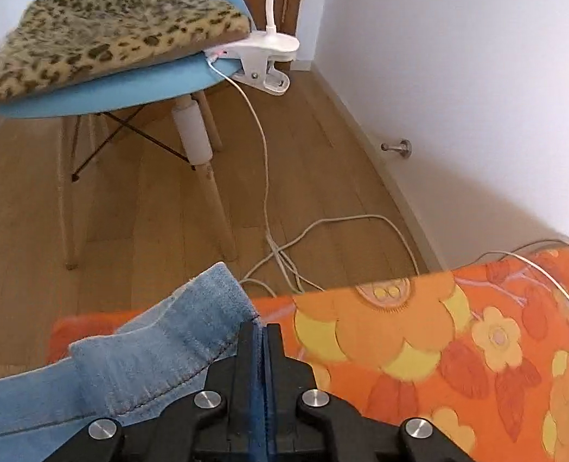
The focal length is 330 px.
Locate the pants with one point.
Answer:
(165,360)

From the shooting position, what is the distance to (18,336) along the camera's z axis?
0.485m

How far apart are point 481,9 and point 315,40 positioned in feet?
2.888

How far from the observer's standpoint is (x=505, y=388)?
215 mm

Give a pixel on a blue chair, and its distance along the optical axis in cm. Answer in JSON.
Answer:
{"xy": [121, 85], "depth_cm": 32.2}

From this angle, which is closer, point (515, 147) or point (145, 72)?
point (145, 72)

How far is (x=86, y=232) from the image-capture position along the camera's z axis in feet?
2.183

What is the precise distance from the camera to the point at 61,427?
0.103 metres

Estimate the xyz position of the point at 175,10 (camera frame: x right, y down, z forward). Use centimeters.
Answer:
(-13.6, -29.9, 36.0)

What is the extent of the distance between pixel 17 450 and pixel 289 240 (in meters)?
0.654

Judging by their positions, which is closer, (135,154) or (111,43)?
(111,43)

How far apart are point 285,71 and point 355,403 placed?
1.327 meters

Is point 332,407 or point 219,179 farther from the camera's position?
point 219,179

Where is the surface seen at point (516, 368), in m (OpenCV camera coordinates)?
(0.211, 0.116, 0.228)

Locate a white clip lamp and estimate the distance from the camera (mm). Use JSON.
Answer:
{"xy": [268, 51], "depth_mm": 335}

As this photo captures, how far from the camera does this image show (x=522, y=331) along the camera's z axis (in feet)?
0.830

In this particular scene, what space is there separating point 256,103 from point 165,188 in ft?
1.598

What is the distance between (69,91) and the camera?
304mm

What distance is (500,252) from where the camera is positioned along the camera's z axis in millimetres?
520

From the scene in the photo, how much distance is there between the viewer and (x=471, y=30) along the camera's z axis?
0.484 meters

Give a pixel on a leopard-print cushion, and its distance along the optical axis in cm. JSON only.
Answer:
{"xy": [112, 36], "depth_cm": 30.9}
